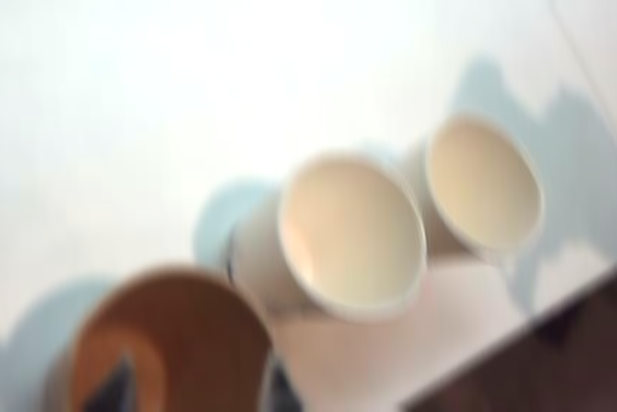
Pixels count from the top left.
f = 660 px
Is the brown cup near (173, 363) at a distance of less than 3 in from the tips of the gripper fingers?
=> no
